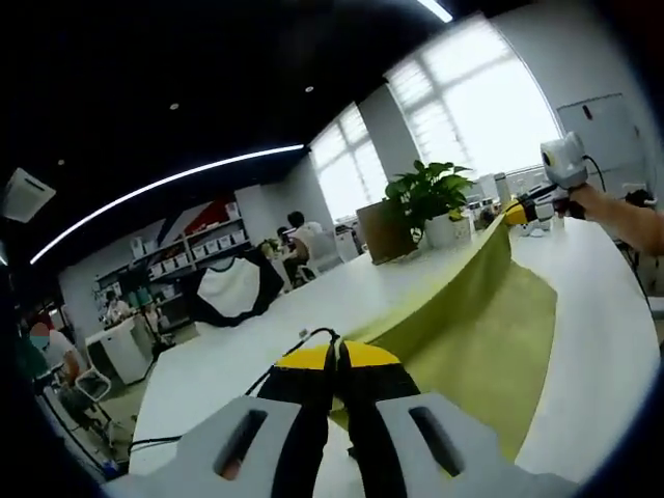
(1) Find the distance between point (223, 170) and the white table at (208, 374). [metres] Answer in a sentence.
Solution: The segment joining point (223, 170) and the white table at (208, 374) has a length of 4.500 m.
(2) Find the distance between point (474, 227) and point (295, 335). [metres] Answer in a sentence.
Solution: The segment joining point (474, 227) and point (295, 335) has a length of 0.874 m.
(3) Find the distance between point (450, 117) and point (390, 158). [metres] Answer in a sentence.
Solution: The segment joining point (450, 117) and point (390, 158) has a length of 1.038 m.
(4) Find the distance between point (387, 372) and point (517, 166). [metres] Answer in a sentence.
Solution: The segment joining point (387, 372) and point (517, 166) has a length of 2.440 m.
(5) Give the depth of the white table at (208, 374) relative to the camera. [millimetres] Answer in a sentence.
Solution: Along the camera's viewing axis, the white table at (208, 374) is 406 mm out.
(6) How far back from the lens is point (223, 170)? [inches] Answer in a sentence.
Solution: The range from the camera to point (223, 170) is 153.8 in.
